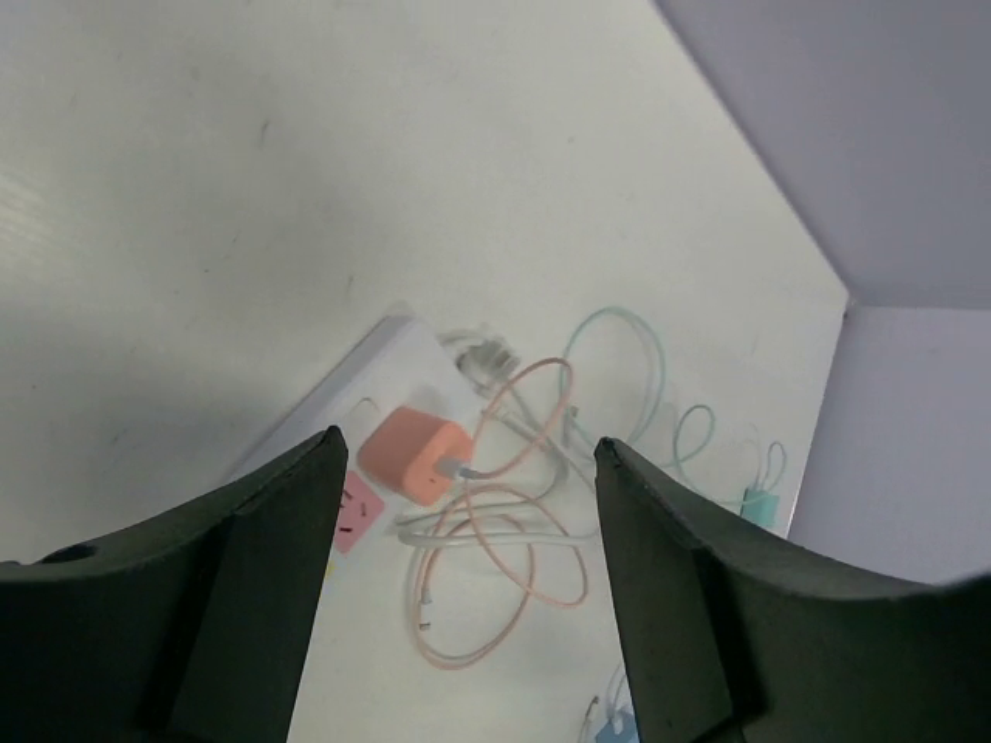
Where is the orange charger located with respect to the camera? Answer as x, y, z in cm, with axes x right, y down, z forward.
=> (-4.2, 3.6, 30.1)
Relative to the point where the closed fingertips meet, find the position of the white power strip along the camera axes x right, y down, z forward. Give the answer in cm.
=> (-4.6, -2.2, 18.0)
